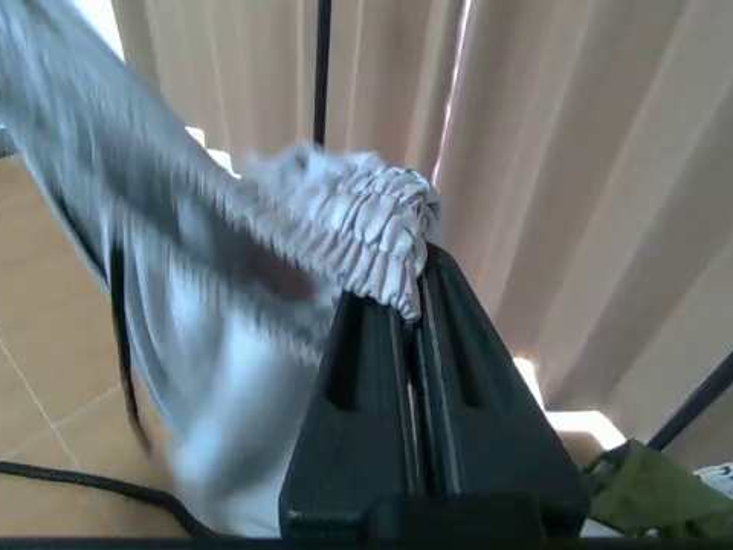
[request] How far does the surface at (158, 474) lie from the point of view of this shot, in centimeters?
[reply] 90.7 centimeters
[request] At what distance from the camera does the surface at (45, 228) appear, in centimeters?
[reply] 134.9 centimeters
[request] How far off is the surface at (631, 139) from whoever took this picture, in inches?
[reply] 26.6 inches
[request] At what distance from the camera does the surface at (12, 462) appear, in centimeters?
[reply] 91.6 centimeters
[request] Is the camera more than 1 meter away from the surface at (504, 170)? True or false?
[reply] false
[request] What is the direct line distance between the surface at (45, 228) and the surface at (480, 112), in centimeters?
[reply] 121.2 centimeters
